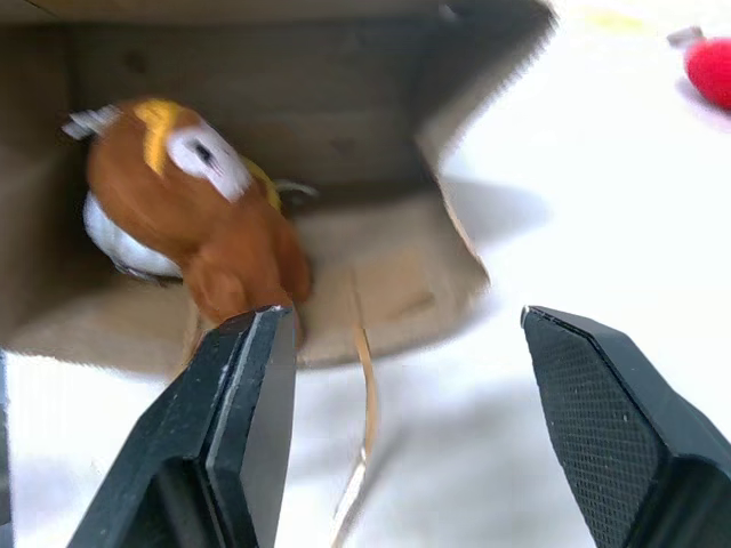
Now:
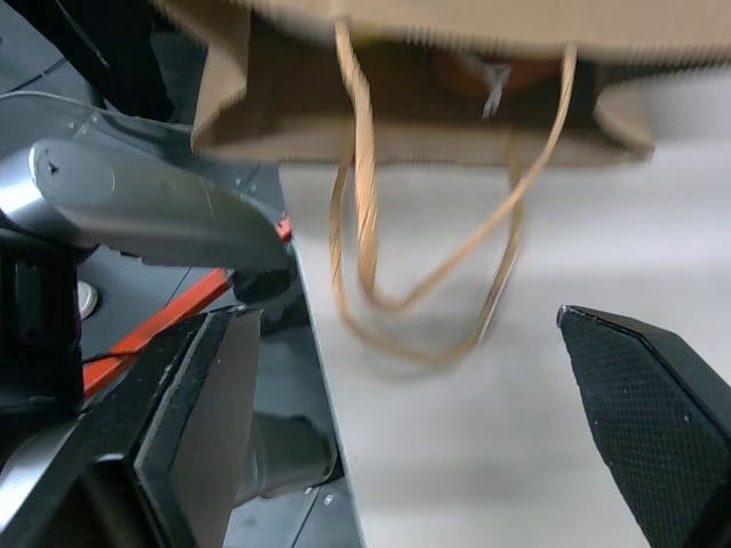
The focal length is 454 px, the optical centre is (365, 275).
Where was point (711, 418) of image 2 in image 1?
on the gripper
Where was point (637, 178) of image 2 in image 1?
[395, 377]
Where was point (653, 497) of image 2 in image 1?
on the gripper
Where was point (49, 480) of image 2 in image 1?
on the gripper
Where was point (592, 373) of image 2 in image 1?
on the gripper
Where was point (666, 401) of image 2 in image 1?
on the gripper
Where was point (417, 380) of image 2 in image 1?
out of view
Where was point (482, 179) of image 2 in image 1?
hidden
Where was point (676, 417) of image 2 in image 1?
on the gripper
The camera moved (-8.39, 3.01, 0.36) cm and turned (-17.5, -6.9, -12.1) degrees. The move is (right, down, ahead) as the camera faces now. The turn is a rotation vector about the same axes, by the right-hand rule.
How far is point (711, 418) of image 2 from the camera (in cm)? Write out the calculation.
Same point in image 1: it moves with the camera, so can't triangulate
Depth ≈ 6.1 cm
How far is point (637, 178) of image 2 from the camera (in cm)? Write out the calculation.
Same point in image 1: (395, 377)
Lens distortion: small
Without the rotation = (395, 377) rotated by (17.5, 6.9, 12.1) degrees = (442, 248)
Shift in x = 442 − 637 = -195 px
Pixels from centre = 442 − 365 = 77 px
Depth = (focal length × move right − pixels from centre × move ahead) ÷ shift = (454 × (-8.39) − 77 × 0.36) ÷ (-195) = (-3809.06 − 27.72) ÷ (-195) = -3836.78 ÷ (-195) = 19.7 cm
